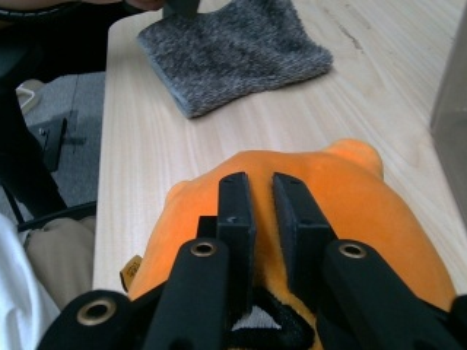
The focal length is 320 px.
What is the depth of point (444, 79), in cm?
21.1
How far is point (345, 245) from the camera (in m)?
0.071
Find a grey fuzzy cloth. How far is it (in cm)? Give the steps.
Pixel: (240, 51)
Endpoints: (158, 75), (301, 26)
Apparent size = sqrt((301 - 158)^2 + (75 - 26)^2) = 151 px
Physical size: about 14.2 cm
Distance = focal length * physical size / apparent size = 320 * 14.2 / 151 = 30.1 cm
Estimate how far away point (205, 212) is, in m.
0.103
